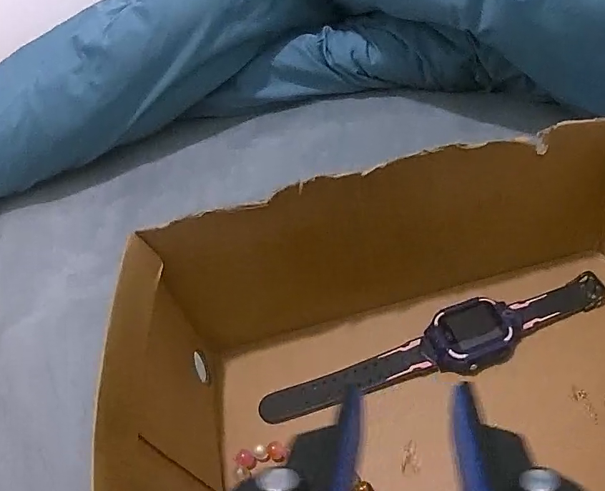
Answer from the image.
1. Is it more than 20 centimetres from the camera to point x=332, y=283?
yes
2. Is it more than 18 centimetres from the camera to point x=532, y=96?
yes
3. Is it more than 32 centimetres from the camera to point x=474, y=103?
yes
